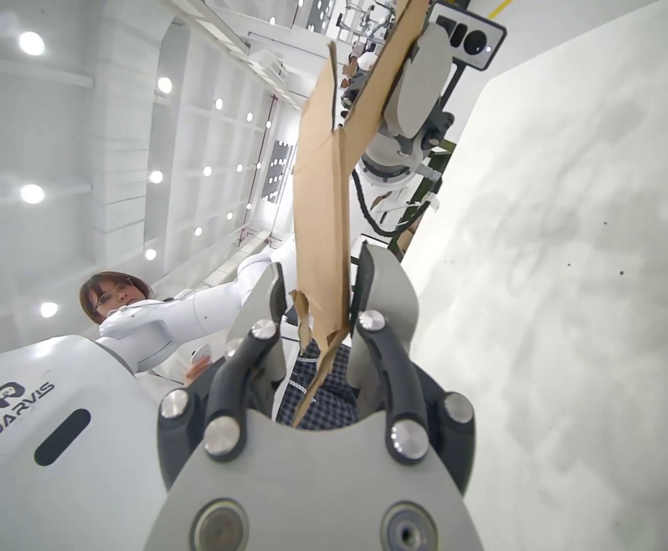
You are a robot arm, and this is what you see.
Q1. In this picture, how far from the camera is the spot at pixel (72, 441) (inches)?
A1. 9.9 inches.

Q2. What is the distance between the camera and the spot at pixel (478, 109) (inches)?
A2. 18.9 inches.

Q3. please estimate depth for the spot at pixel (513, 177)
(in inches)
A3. 13.0 inches.

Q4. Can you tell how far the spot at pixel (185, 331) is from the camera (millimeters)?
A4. 484 millimeters.

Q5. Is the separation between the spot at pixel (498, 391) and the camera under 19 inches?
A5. Yes.

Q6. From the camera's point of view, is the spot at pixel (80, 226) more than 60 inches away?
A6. Yes.

